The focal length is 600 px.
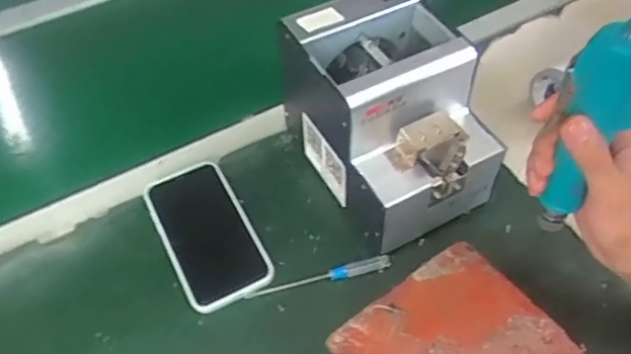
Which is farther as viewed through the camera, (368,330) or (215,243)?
(215,243)

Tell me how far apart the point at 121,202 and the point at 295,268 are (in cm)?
18.6

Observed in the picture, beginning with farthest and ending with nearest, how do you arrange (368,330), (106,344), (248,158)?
(248,158) → (106,344) → (368,330)

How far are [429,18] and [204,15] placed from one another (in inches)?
18.86

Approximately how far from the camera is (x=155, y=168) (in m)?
0.596

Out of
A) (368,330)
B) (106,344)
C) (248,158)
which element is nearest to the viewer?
(368,330)

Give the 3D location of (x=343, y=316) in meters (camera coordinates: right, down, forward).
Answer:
(0.024, 0.119, 0.506)

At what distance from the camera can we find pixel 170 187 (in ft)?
1.860

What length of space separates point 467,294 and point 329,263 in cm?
12.5

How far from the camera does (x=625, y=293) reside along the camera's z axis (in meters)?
0.500

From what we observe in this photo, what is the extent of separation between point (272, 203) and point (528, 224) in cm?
24.1

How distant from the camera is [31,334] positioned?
0.499m

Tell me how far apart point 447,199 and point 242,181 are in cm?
19.7

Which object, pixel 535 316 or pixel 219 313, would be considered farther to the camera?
pixel 219 313

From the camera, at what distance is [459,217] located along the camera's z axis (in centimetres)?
54.5

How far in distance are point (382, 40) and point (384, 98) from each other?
100mm

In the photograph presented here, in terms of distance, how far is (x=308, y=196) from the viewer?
577mm

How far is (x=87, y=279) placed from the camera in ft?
1.721

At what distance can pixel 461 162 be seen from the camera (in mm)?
495

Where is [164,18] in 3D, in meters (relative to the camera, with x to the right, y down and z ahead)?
(-0.224, -0.235, 0.895)

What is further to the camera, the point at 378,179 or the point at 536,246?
the point at 536,246

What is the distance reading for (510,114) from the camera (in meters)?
0.640

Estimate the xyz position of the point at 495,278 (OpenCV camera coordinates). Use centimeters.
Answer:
(14.5, 8.2, 47.3)
